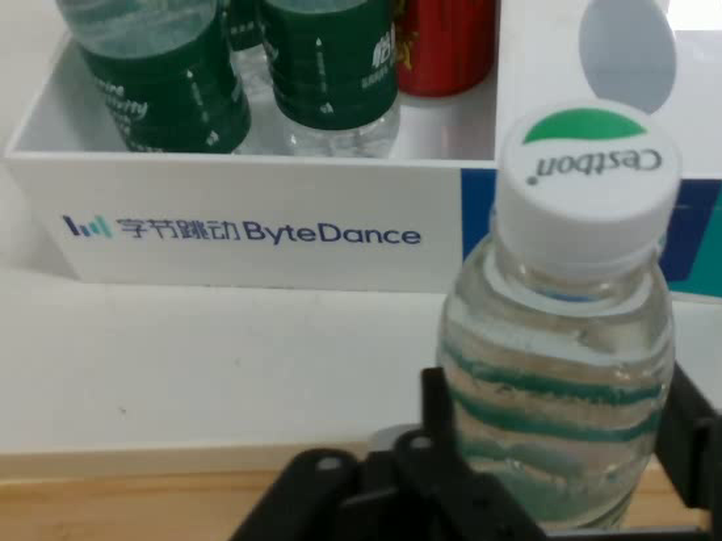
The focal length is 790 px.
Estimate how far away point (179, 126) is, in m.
0.35
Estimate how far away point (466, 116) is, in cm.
41.8
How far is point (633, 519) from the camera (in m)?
0.29
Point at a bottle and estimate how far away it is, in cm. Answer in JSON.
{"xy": [331, 49], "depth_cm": 34.3}
